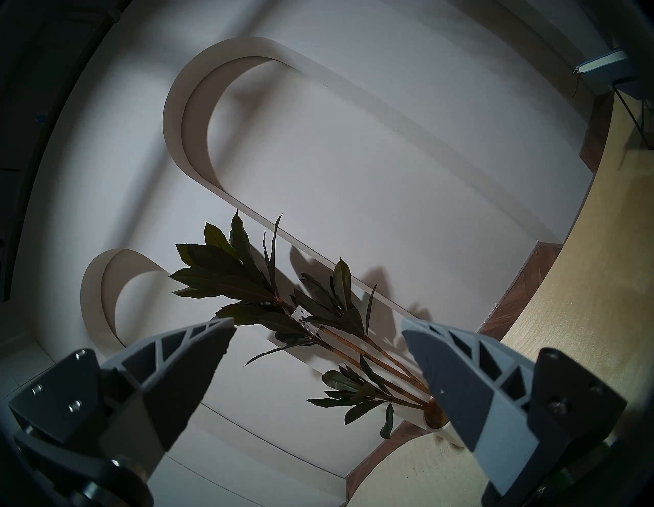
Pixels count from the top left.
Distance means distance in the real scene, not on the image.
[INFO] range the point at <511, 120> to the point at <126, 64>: 2127 millimeters
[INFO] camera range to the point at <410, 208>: 1334 millimeters
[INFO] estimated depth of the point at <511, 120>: 1079 millimeters
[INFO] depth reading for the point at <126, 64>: 1116 millimeters
